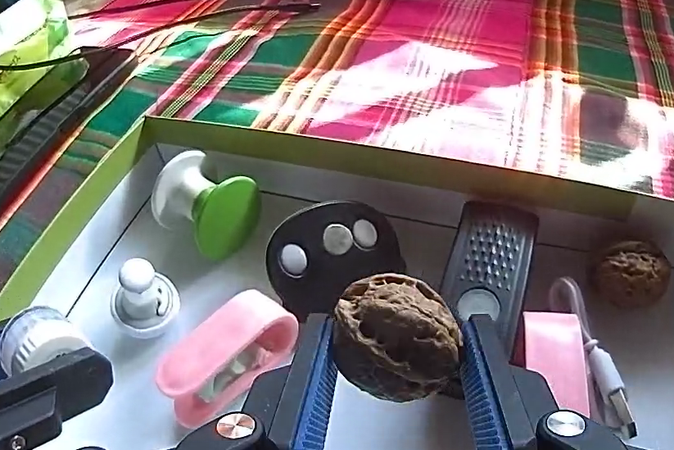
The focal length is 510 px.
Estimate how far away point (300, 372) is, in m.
0.095
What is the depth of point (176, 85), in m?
0.283
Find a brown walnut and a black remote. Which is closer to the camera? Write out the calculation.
Brown walnut: pixel (397, 346), depth: about 10.6 cm
Black remote: pixel (492, 264), depth: about 15.6 cm
Comparison: 10.6 < 15.6
Closer to the camera: brown walnut
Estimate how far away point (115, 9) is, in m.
0.385
